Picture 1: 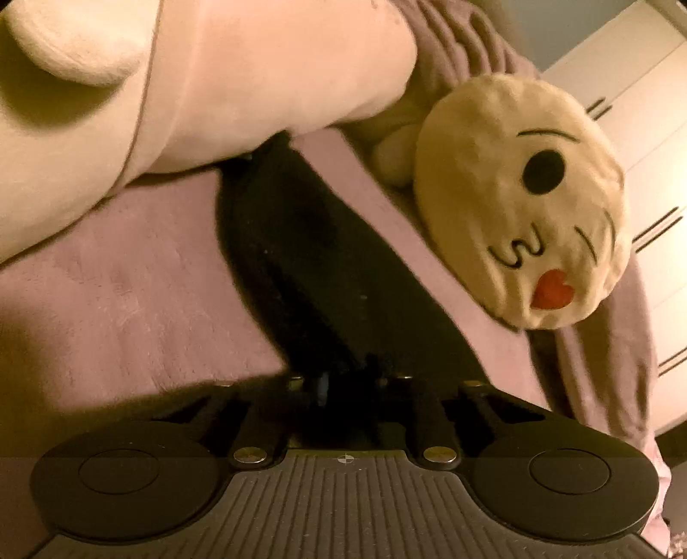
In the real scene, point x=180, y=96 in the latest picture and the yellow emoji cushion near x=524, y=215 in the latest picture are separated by 11.2 inches, point to point.
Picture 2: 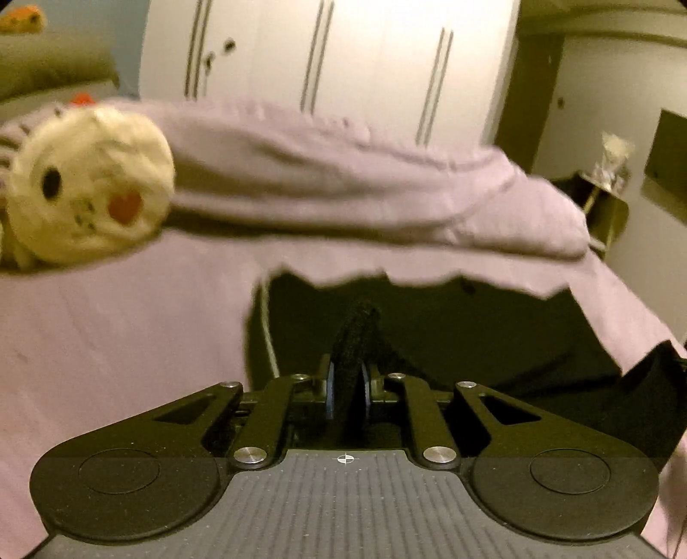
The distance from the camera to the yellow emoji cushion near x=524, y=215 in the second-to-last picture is 10.3 inches.
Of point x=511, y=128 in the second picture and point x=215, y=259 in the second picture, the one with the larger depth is point x=511, y=128 in the second picture.
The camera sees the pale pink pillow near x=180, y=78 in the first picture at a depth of 3.1 inches.
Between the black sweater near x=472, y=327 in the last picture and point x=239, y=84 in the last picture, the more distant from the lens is point x=239, y=84 in the last picture.
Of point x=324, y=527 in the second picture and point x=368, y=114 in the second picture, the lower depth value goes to point x=324, y=527 in the second picture.
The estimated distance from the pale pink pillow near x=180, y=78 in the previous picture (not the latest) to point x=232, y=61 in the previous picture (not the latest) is 1.0 inches.
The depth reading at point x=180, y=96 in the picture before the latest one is 3.4 inches.
